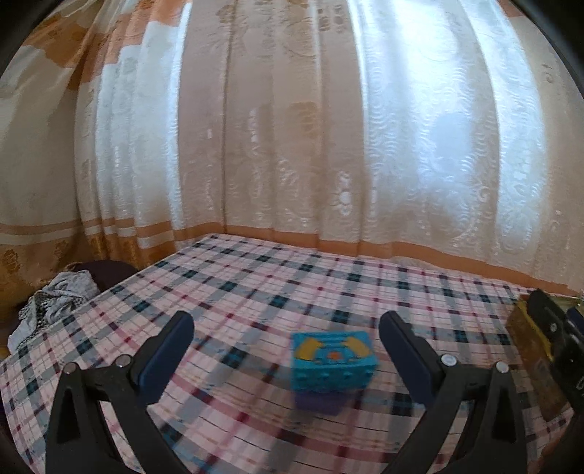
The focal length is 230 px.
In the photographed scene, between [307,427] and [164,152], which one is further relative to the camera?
[164,152]

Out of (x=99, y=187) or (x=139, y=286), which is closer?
(x=139, y=286)

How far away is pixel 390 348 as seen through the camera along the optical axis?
0.287ft

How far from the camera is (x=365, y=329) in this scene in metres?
0.24

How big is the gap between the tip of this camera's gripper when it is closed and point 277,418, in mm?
100

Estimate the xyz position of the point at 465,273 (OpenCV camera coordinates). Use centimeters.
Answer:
(35.7, 4.8, 33.8)

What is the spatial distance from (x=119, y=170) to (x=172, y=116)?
1.106ft

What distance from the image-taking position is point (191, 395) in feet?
0.50

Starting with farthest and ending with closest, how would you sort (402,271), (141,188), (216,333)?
(141,188) > (402,271) > (216,333)

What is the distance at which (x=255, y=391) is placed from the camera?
0.17 metres

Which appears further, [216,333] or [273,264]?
[273,264]

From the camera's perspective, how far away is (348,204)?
39.2cm

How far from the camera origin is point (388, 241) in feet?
1.30

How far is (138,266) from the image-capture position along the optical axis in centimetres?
69.0

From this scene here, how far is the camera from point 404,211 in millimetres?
374

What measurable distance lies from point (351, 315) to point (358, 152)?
10.30 inches

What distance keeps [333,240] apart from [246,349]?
0.28 m

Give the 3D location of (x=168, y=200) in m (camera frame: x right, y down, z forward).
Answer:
(-0.303, -0.126, 0.512)

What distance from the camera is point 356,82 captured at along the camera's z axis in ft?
0.93

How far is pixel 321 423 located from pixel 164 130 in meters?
0.62

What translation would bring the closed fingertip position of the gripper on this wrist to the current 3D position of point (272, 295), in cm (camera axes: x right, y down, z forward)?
(-1.8, 2.9, 17.4)

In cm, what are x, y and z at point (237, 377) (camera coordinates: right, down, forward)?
(-4.5, 11.8, 17.8)

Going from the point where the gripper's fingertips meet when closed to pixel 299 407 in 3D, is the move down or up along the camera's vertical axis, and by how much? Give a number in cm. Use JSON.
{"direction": "down", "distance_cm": 9.6}

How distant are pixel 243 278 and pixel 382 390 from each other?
25.7cm

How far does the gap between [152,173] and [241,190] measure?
0.28m

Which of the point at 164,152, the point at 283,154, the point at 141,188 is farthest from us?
the point at 141,188

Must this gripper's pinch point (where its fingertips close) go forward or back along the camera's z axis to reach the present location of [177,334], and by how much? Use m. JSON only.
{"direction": "back", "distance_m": 0.047}
